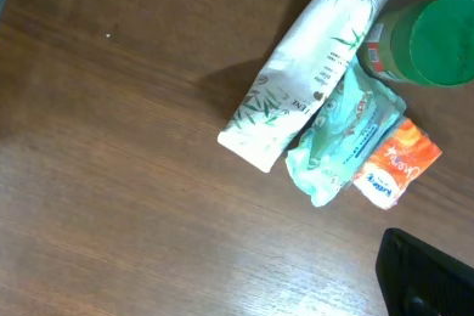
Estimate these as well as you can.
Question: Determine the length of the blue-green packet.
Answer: 11.9 centimetres.

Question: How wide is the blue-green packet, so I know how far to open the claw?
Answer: 5.7 centimetres.

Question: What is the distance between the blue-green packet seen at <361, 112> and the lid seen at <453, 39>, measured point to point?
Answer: 8.4 centimetres.

